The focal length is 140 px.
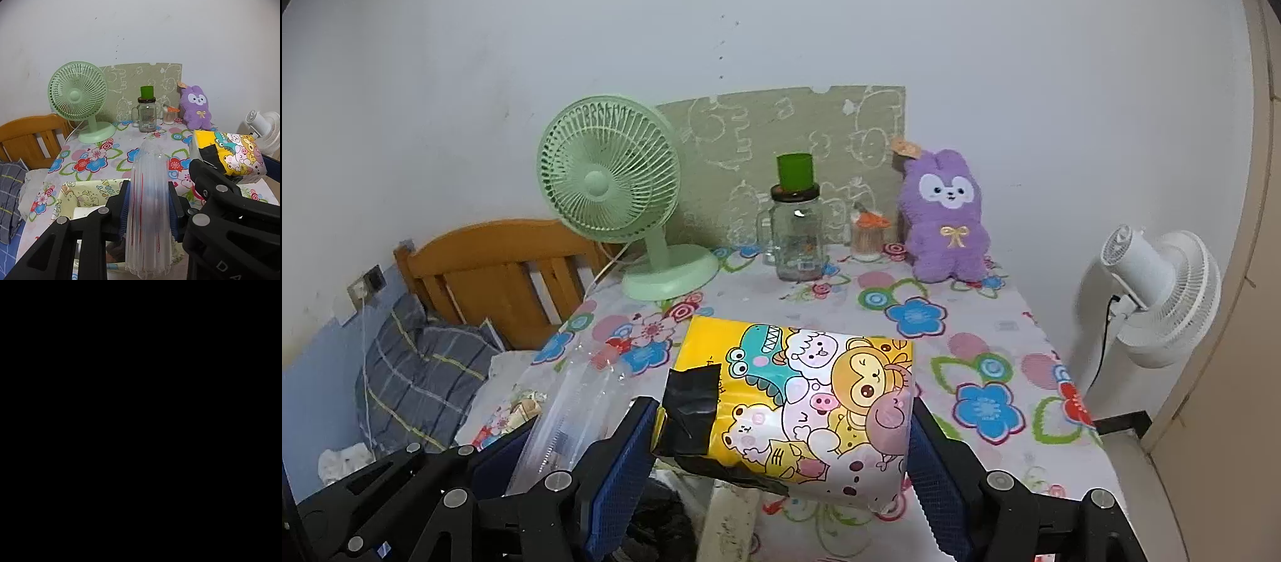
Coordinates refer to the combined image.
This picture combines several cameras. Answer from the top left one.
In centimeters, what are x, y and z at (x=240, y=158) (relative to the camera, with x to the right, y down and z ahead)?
(9.1, 1.5, 10.1)

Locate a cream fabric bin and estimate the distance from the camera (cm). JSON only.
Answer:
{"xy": [90, 191], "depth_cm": 24.5}

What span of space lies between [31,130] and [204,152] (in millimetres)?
887

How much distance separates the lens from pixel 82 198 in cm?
25.4

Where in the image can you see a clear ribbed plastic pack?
(148, 189)

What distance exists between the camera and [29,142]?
68.3 centimetres

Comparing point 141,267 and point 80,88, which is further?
point 80,88

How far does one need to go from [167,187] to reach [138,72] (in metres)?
0.603

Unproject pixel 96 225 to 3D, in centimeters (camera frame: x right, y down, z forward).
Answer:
(-2.4, 4.5, 6.2)

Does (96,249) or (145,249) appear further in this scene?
(145,249)

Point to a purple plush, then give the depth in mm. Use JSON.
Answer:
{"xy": [197, 110], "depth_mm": 564}

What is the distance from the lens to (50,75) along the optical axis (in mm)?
540

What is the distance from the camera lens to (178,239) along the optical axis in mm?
61

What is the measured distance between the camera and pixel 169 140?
527 millimetres

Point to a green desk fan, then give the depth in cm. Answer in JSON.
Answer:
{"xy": [78, 96], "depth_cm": 40.1}

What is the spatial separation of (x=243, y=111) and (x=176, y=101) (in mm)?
486

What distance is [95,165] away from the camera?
42.8 cm

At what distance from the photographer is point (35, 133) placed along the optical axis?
0.680 metres

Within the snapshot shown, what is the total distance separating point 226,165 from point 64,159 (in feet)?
1.677

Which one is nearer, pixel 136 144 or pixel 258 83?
pixel 136 144

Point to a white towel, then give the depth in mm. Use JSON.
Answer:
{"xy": [84, 211], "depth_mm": 218}

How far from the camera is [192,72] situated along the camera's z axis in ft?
1.957

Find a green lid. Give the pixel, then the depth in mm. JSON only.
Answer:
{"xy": [147, 92], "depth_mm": 517}
